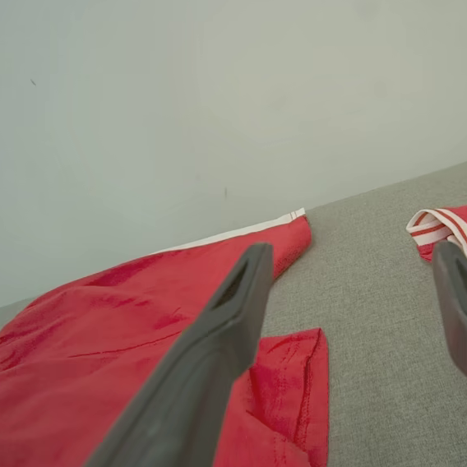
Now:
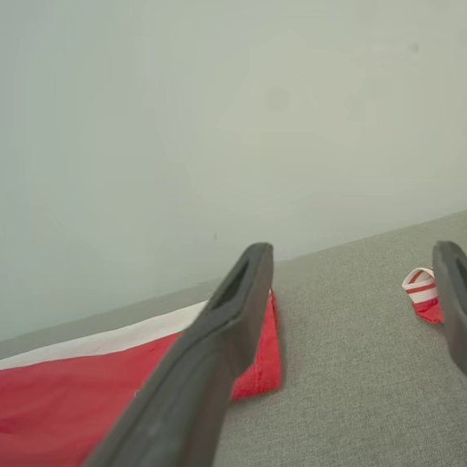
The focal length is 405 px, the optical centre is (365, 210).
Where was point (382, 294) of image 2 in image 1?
[388, 240]
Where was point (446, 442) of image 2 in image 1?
[447, 375]
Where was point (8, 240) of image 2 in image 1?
[27, 204]
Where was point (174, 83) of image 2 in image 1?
[175, 37]
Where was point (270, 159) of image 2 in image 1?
[275, 113]
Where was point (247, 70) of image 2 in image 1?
[247, 20]
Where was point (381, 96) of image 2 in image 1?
[388, 42]
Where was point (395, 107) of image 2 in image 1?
[402, 53]
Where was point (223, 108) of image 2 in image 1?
[225, 61]
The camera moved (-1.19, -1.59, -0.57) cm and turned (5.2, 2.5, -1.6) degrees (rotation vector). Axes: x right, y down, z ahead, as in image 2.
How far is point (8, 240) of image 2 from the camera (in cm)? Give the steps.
Same point in image 1: (27, 204)
Lens distortion: too large to triangulate
Estimated depth: about 60.3 cm
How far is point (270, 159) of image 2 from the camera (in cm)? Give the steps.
Same point in image 1: (275, 113)
Lens distortion: small
With the camera's turn undone = (275, 113) rotated by (-5.2, -2.5, 1.6) degrees = (260, 148)
Disparity in y = 148 - 159 = -11 px
Pixels from centre = 148 - 210 = -62 px
Depth = (focal length * move down - pixels from centre * move ahead) / disparity = (405 * (-1.59) - (-62) * (-0.57)) / (-11) = (-643.95 - 35.34) / (-11) = -679.29 / (-11) = 61.8 cm
